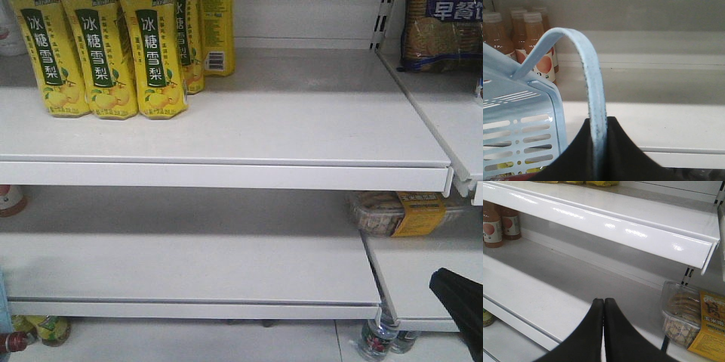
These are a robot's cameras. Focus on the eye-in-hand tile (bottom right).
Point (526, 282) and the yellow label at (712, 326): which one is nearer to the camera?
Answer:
The yellow label at (712, 326).
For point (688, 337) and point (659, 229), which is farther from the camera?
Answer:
Point (688, 337).
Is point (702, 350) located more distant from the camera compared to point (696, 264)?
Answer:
Yes.
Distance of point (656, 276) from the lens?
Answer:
Approximately 62.4 cm.
